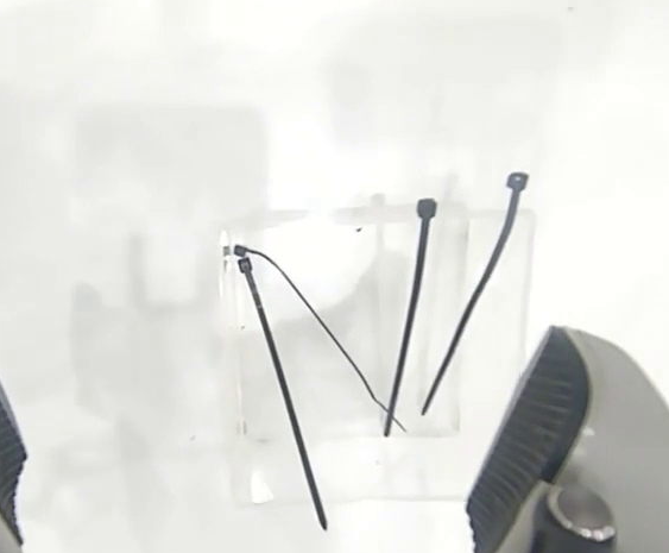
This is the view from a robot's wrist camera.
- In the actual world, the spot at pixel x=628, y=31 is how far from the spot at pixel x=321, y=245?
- 4.9 in
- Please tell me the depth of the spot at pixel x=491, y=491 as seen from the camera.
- 3.8 in
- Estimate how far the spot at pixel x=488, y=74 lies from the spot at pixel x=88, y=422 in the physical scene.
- 7.6 in
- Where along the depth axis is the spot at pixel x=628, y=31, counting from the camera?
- 8.1 in
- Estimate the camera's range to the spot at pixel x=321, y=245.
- 7.8 in
